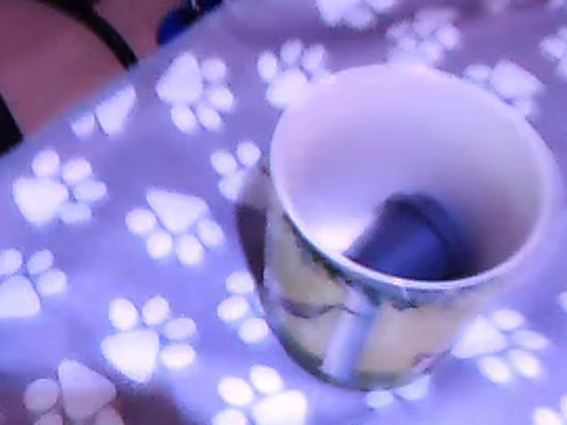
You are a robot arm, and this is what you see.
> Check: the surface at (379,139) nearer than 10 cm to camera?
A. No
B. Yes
A.
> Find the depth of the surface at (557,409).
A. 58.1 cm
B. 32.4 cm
B.
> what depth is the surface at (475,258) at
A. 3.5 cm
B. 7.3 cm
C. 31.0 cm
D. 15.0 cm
C.
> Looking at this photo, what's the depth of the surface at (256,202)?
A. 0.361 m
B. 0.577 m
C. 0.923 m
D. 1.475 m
A.
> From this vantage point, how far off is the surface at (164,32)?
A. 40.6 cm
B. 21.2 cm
A.
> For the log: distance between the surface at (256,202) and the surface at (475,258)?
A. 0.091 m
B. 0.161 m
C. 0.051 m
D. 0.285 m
A.
